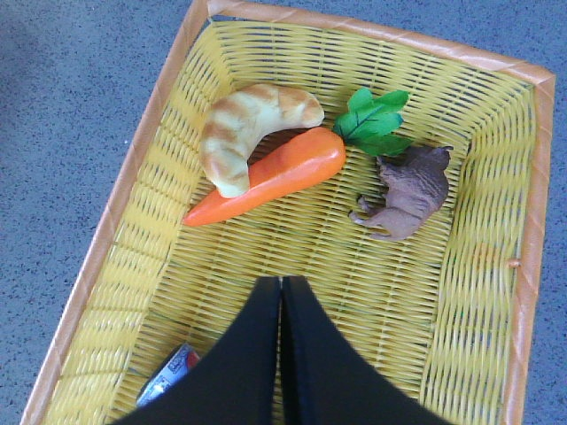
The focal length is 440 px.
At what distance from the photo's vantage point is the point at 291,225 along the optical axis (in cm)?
36.1

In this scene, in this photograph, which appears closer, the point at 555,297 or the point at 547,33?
the point at 555,297

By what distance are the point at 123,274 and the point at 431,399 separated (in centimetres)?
23.9

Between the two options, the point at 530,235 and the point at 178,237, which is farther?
the point at 178,237

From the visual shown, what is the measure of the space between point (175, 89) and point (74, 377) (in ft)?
0.69

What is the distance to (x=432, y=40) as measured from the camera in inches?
13.30

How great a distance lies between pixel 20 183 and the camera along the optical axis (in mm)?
379

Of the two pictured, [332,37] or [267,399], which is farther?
[332,37]

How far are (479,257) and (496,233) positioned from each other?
21mm

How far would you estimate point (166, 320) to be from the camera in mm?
341

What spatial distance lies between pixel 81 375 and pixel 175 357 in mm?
61

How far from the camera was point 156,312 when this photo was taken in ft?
1.12

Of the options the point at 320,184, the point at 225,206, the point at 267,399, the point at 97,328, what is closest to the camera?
the point at 267,399

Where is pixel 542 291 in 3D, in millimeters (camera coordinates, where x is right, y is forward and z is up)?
(211, 355, -72)

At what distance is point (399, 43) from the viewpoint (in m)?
0.34

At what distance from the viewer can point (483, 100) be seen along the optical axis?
35.4 cm

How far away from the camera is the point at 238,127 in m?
0.33

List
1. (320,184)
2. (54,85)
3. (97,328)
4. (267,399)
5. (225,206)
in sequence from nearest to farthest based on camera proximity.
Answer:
1. (267,399)
2. (97,328)
3. (225,206)
4. (320,184)
5. (54,85)

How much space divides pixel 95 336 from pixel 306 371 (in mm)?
268

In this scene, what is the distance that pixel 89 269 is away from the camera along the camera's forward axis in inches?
11.32

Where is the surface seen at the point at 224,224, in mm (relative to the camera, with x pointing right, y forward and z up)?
(-46, 361, -18)

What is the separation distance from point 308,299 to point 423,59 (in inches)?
11.74

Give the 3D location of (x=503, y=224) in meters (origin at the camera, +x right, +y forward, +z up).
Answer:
(0.162, 0.320, -0.016)
